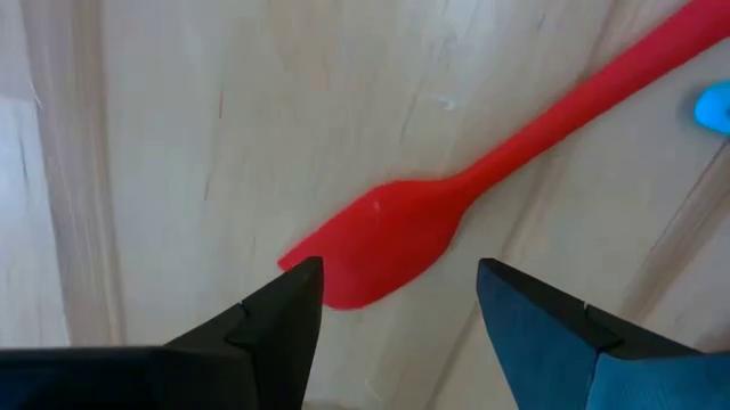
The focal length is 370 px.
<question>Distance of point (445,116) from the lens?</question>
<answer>11.5 cm</answer>
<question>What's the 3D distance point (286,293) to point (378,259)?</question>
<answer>5.8 cm</answer>
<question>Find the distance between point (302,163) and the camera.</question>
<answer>12.2 cm</answer>
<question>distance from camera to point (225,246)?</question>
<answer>13.4 cm</answer>
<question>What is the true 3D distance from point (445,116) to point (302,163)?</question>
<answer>4.8 cm</answer>
